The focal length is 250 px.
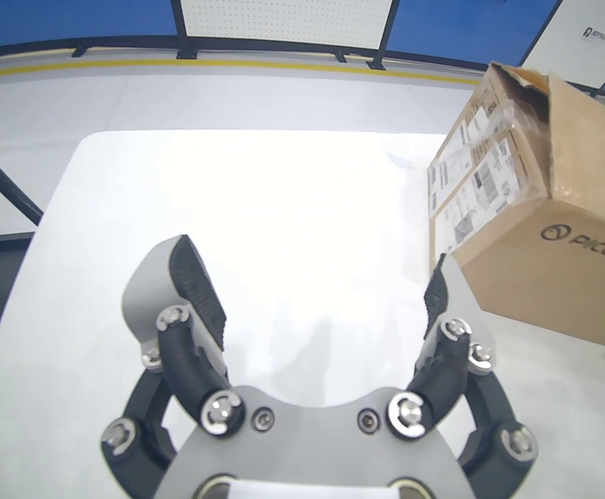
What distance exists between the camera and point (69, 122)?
1259mm

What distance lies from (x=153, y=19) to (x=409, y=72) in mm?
2002

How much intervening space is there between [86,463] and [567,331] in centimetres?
48.0

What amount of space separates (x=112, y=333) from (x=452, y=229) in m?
0.35

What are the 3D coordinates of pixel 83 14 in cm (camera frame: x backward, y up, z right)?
(-149.6, 153.0, -143.9)

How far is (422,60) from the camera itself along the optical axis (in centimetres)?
211.7

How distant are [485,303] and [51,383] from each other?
0.42 metres

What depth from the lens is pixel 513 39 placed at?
1995 mm

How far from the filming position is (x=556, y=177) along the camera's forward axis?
150 millimetres

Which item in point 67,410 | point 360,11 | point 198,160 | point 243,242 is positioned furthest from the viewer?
point 360,11

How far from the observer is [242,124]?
4.606 ft

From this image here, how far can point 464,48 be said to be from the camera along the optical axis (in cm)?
205.3

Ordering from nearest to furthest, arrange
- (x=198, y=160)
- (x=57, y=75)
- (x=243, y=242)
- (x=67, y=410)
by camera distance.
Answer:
(x=67, y=410) → (x=243, y=242) → (x=198, y=160) → (x=57, y=75)

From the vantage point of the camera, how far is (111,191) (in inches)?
12.38

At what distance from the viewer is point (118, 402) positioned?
20.7 cm

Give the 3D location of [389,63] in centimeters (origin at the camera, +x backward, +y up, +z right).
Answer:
(-212.6, 166.6, 77.0)

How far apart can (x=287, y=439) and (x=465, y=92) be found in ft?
9.11

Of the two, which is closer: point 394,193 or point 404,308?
point 404,308

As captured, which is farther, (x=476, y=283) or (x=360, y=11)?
(x=360, y=11)

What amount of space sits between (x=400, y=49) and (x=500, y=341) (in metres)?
2.61

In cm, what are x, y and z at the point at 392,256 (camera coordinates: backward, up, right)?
(-30.4, -0.9, 11.0)

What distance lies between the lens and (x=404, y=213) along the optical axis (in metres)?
0.34

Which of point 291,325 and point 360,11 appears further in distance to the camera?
point 360,11
